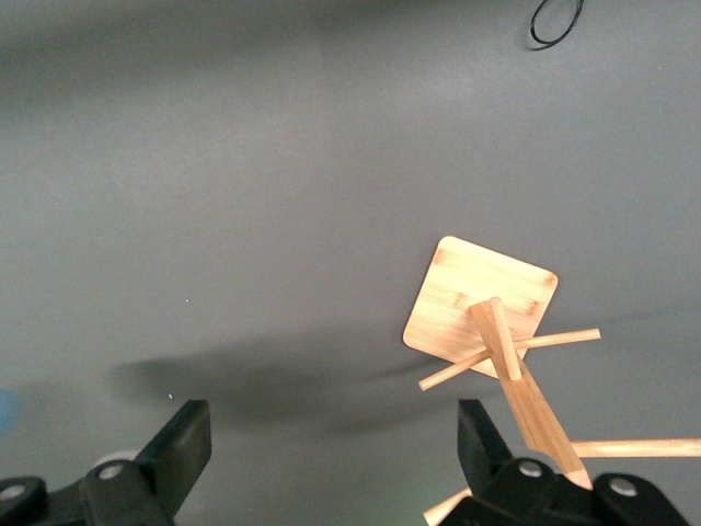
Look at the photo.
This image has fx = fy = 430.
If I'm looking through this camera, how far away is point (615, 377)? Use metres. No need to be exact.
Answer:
~0.57 metres
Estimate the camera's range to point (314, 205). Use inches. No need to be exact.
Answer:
~23 inches
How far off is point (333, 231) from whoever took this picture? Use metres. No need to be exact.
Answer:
~0.58 metres
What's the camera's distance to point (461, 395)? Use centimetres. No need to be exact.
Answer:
~60 centimetres
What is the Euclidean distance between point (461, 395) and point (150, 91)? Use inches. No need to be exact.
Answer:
~24 inches
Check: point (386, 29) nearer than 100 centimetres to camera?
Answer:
Yep
